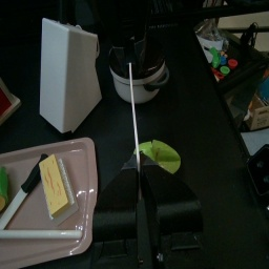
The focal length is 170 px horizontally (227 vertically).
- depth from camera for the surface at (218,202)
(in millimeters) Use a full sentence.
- The camera sees the surface at (218,202) at a depth of 260 mm.
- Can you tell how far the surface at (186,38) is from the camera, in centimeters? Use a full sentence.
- In camera coordinates, the surface at (186,38) has a depth of 48.5 cm.
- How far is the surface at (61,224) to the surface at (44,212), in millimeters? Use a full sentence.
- The actual distance between the surface at (61,224) and the surface at (44,212) is close to 37 mm.
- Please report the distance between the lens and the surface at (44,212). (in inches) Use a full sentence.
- The surface at (44,212) is at a depth of 10.7 in.
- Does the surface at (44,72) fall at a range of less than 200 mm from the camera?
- No
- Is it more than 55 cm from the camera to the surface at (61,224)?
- No
